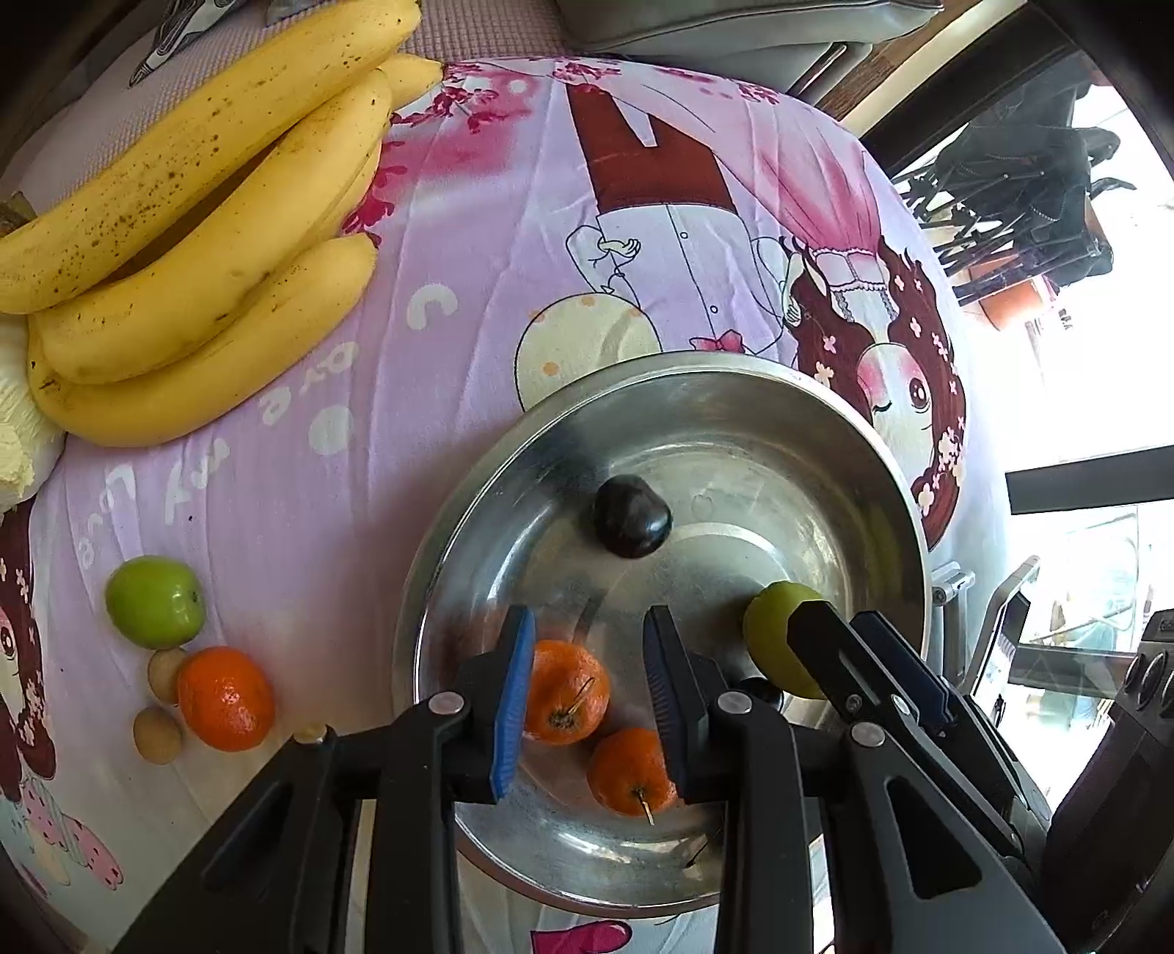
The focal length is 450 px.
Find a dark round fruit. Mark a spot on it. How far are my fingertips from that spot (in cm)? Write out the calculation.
Where the fingertips would meet: at (587, 620), depth: about 13.1 cm
Dark round fruit: at (632, 524), depth: about 15.3 cm
Ahead = object depth - fingertip depth = 15.3 - 13.1 = 2.2 cm
Right of the fingertips: about 1.5 cm
Down from the fingertips: about -2.8 cm
Total distance = sqrt(ahead^2 + right^2 + down^2) = sqrt(2.2^2 + 1.5^2 + (-2.8)^2) = 3.9 cm
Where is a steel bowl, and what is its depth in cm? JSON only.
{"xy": [734, 366], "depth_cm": 14.9}
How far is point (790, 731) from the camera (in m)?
0.068
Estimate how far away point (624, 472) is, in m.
0.167
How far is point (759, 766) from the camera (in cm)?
6.2
